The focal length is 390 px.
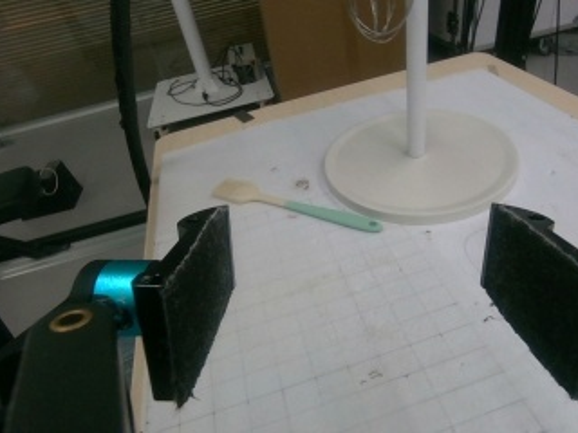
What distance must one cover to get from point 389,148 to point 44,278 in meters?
1.394

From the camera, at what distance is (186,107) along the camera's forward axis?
2.167 meters

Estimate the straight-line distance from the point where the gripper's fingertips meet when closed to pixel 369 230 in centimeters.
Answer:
26.2

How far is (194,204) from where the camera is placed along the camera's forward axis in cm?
46.3

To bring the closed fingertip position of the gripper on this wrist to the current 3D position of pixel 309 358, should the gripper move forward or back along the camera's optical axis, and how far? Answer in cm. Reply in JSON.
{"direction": "forward", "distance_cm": 17.3}

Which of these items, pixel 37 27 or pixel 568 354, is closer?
pixel 568 354

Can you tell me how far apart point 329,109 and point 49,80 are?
2527mm

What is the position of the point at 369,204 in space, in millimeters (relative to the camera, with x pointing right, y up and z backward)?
(80, 12, -383)

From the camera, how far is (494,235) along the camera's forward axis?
9.8 cm

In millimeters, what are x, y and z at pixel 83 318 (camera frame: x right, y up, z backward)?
(-32, -16, -63)

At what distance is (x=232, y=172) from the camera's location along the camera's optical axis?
1.648 feet

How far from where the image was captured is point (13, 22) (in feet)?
7.480

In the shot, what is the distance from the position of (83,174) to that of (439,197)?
78.81 inches

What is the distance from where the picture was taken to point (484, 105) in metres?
0.506

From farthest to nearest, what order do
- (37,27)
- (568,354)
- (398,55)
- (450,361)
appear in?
1. (37,27)
2. (398,55)
3. (450,361)
4. (568,354)

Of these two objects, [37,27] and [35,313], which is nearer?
[35,313]

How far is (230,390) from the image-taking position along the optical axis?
0.279 metres

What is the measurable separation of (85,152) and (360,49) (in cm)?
153.8

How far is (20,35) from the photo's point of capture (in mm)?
2321

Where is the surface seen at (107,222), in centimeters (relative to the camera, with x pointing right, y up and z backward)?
(-69.4, -2.4, -156.2)

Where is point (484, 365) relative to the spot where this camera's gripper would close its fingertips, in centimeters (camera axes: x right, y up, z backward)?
(11.3, -9.3, -14.0)

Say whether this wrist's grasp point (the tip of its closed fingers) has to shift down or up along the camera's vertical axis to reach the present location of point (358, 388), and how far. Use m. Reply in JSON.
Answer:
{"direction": "down", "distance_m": 0.109}

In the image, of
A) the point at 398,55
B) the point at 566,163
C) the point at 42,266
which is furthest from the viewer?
the point at 398,55

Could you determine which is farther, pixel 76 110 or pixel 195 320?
pixel 76 110

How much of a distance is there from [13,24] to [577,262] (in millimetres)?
2926

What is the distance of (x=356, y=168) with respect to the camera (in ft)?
1.420

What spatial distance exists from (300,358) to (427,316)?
9.9 cm
